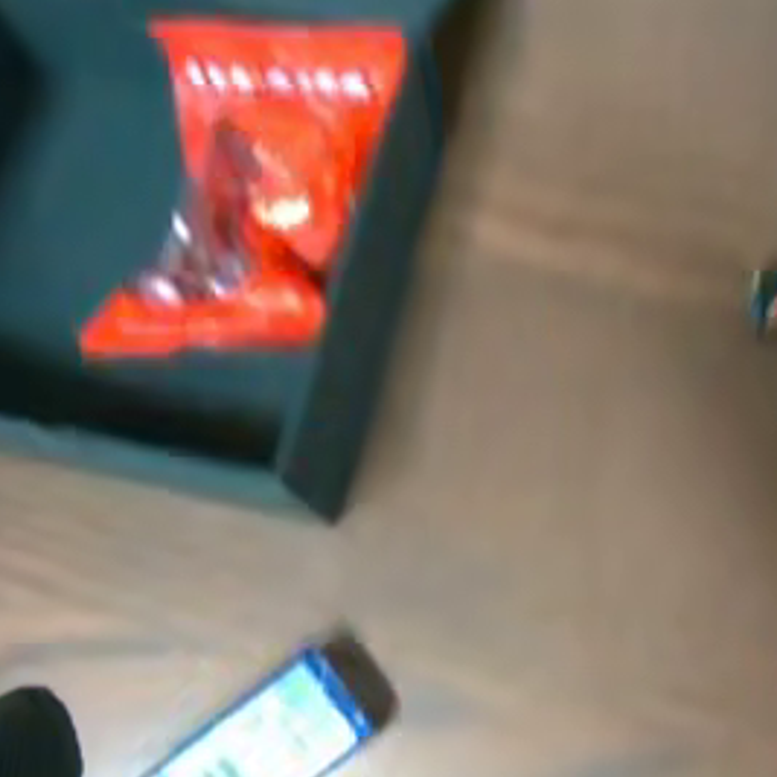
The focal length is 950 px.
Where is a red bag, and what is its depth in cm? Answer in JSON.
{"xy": [286, 88], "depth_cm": 37.7}
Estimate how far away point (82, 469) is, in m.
0.385
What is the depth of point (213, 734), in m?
0.333
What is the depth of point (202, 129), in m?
0.379
